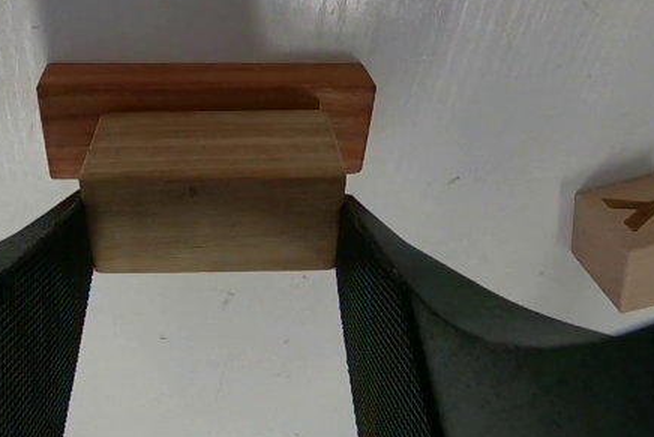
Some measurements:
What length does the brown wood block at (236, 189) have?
5.8 cm
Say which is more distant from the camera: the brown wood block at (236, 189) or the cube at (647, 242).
The cube
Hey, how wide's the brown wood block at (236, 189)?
3.9 cm
